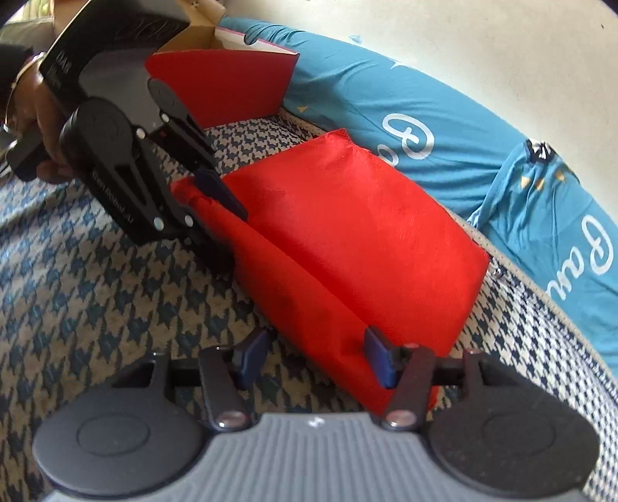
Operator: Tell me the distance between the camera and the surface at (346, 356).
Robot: 14.3 centimeters
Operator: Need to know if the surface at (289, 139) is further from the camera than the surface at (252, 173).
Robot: yes
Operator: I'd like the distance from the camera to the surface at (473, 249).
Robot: 23.9 centimeters
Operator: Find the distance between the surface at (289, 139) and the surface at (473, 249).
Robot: 29.0 centimeters
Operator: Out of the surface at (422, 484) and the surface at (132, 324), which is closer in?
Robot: the surface at (422, 484)
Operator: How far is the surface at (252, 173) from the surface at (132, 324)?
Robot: 16.1 centimeters
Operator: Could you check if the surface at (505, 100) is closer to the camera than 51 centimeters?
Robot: yes
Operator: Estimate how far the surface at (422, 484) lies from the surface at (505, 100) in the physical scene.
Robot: 49.3 centimeters
